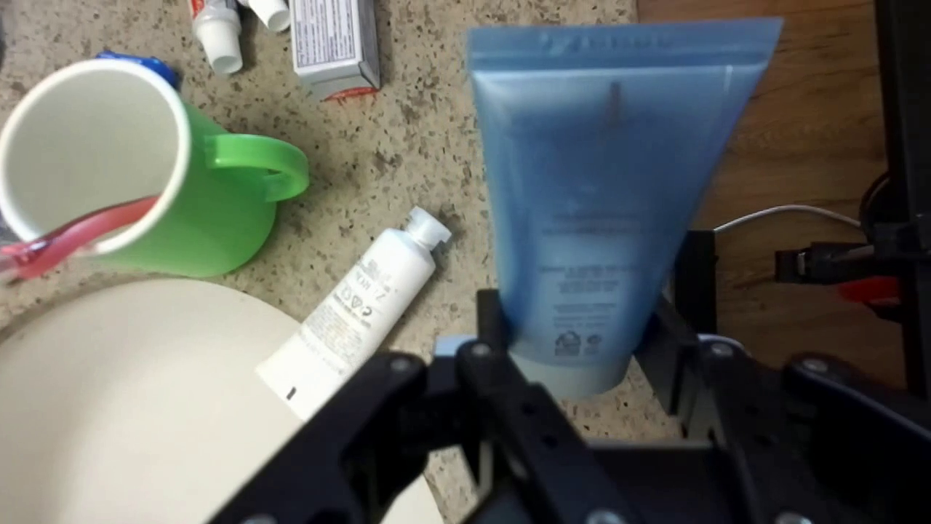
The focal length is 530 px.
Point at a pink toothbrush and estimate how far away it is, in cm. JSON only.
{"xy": [110, 220], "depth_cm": 19.7}
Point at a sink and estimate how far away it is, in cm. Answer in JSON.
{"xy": [146, 415], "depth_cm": 27.9}
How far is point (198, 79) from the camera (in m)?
0.302
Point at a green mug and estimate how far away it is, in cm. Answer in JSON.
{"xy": [233, 212], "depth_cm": 23.4}
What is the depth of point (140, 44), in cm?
31.0
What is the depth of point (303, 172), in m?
0.231
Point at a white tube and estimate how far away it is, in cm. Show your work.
Pixel: (356, 314)
Edges: (280, 398), (441, 223)
Span in the image = sqrt((441 - 280)^2 + (398 - 223)^2) = 238 px
True span ≈ 11.4 cm
Depth = focal length * true span / span in the image = 530 * 11.4 / 238 = 25.4 cm
